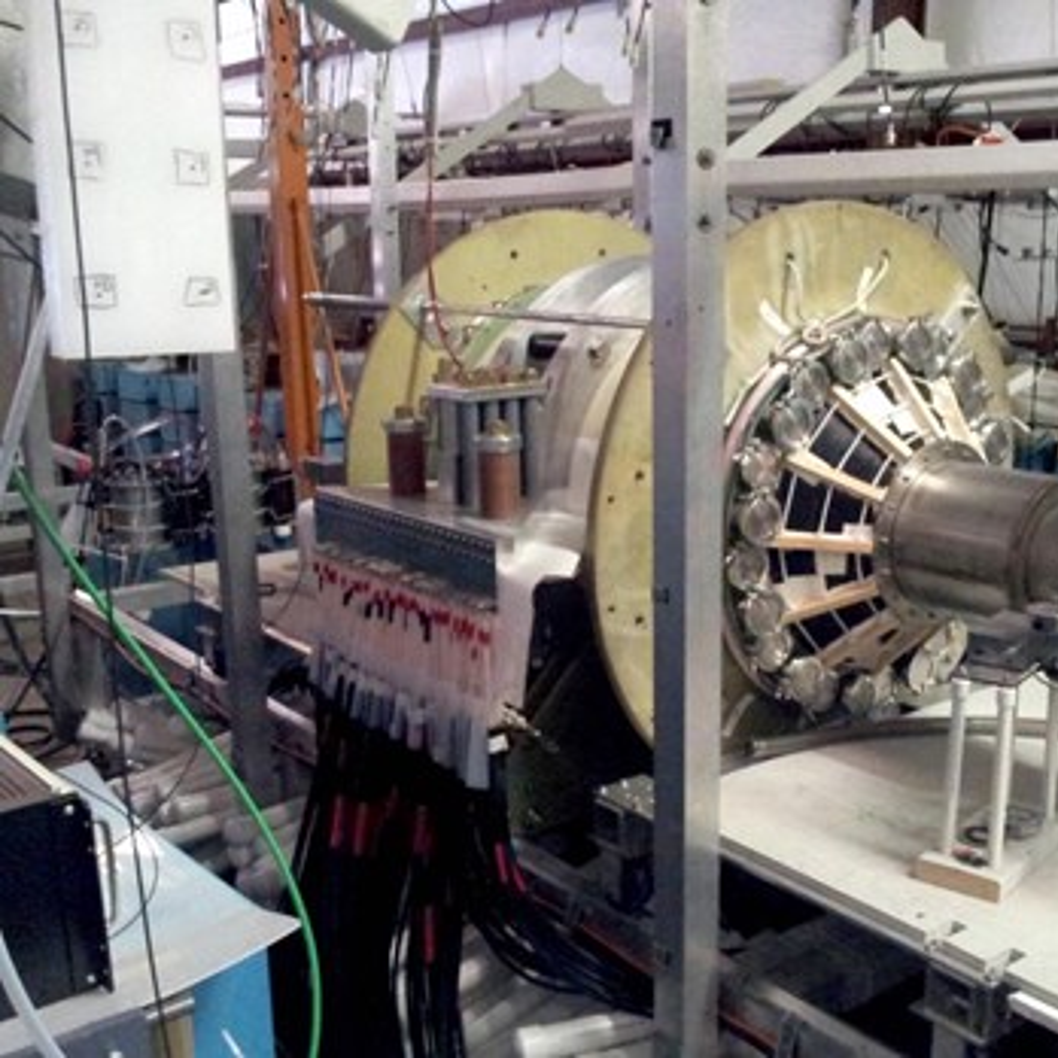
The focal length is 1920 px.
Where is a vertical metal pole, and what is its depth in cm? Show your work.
Location: (238, 567)
Edges: (220, 357), (256, 795)
Size in pixels = √((256 − 220)² + (795 − 357)²) = 439 px
True size ≈ 95.7 cm
Depth = focal length × true size / size in pixels = 1920 × 95.7 / 439 = 418.6 cm
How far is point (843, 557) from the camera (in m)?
3.493
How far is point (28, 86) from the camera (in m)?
2.451
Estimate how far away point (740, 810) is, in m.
3.351
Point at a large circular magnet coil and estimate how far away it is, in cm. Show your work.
Location: (810, 460)
Edges: (646, 734), (895, 217)
Size in pixels = √((895 − 646)² + (734 − 217)²) = 574 px
True size ≈ 103.8 cm
Depth = focal length × true size / size in pixels = 1920 × 103.8 / 574 = 347.2 cm
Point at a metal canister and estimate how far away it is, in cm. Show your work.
Location: (500, 469)
Edges: (500, 421), (503, 518)
Size in pixels = √((503 − 500)² + (518 − 421)²) = 97 px
True size ≈ 18.0 cm
Depth = focal length × true size / size in pixels = 1920 × 18.0 / 97 = 356.3 cm
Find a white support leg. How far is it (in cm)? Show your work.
Location: (1001, 773)
Edges: (995, 867), (1007, 688)
Size in pixels = √((1007 − 995)² + (867 − 688)²) = 179 px
True size ≈ 28.3 cm
Depth = focal length × true size / size in pixels = 1920 × 28.3 / 179 = 303.6 cm
